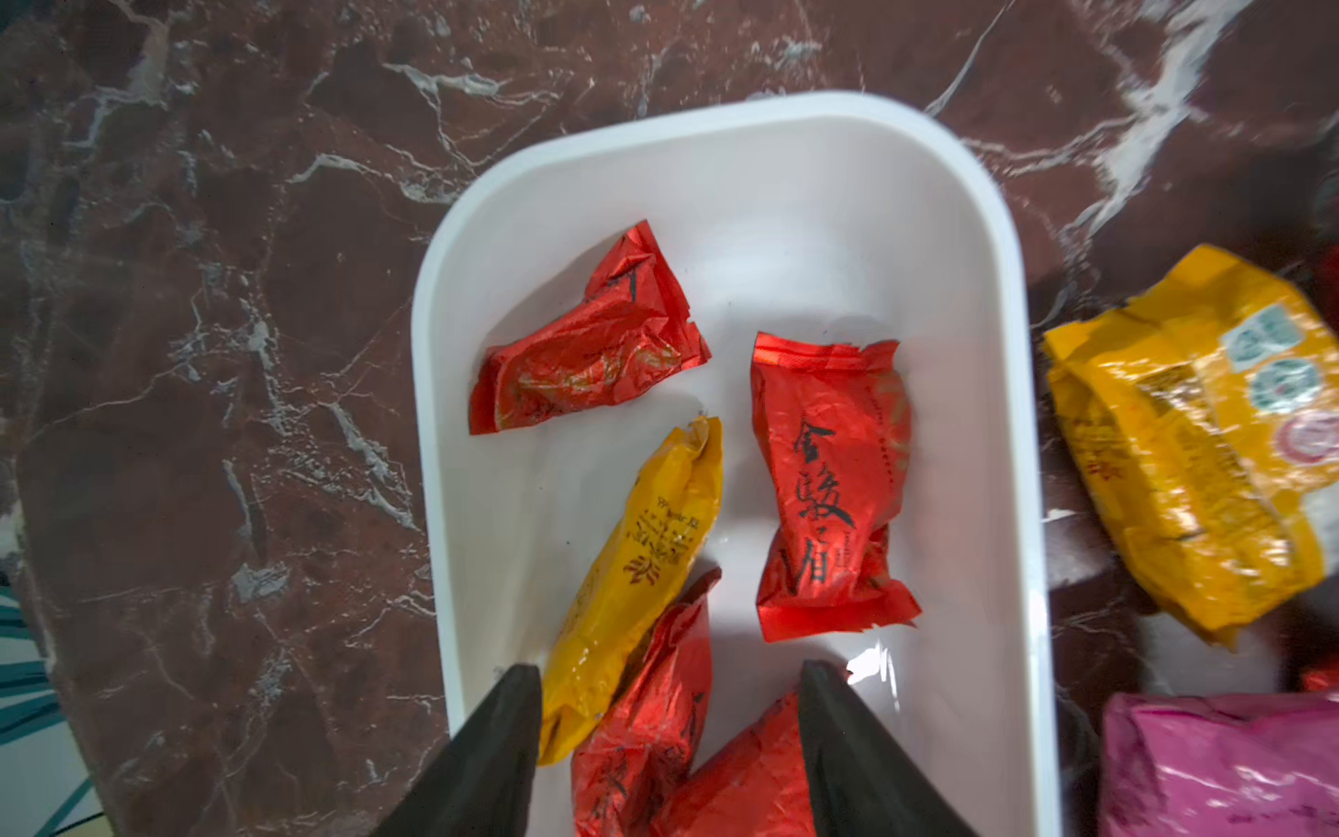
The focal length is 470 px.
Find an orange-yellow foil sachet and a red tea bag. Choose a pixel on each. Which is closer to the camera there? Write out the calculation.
Orange-yellow foil sachet: at (639, 570), depth ≈ 12.9 cm
Red tea bag: at (625, 338), depth ≈ 17.1 cm
Compare the depths: 12.9 < 17.1
Closer to the camera: orange-yellow foil sachet
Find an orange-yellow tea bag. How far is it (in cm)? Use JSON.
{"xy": [1197, 379], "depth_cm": 13.6}
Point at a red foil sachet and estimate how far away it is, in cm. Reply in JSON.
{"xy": [634, 759], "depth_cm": 15.2}
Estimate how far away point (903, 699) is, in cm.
18.1
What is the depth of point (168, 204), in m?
0.225
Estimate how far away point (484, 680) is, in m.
0.147
